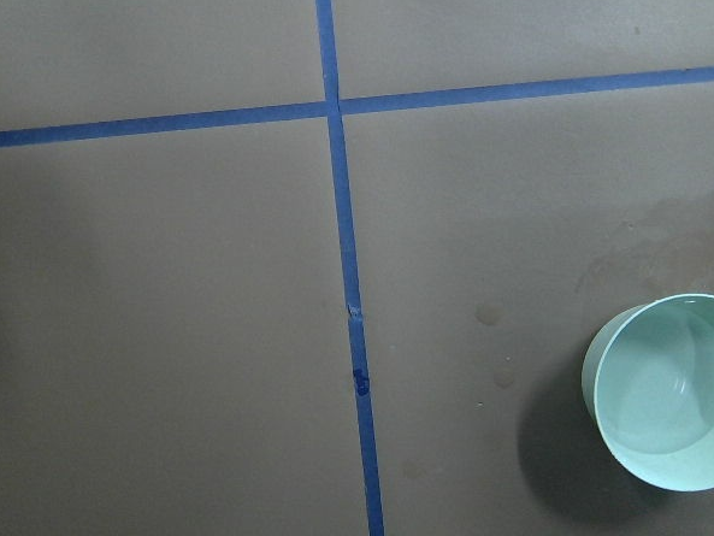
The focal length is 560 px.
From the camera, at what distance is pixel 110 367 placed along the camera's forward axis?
14.26 inches

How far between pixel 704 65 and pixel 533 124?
122 mm

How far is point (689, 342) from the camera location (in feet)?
1.214

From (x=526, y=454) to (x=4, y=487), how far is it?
1.125 feet

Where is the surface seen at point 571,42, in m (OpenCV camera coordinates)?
(0.141, -0.148, 0.367)

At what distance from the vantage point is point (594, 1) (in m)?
0.367

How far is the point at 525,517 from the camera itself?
37.5 cm

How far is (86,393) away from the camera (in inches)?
14.25

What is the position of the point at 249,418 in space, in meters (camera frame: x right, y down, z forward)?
(-0.070, 0.098, 0.366)

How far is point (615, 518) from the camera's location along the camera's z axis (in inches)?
14.86

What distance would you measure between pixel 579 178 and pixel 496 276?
0.278 ft

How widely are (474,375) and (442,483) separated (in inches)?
2.97

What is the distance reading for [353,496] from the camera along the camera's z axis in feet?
1.214

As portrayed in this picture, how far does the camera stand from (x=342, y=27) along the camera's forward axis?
14.24 inches

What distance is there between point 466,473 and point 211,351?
18.7cm

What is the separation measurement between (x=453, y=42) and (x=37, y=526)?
0.415 m

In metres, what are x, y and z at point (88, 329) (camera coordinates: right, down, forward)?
(-0.173, 0.040, 0.361)

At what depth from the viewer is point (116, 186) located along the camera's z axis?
1.179ft
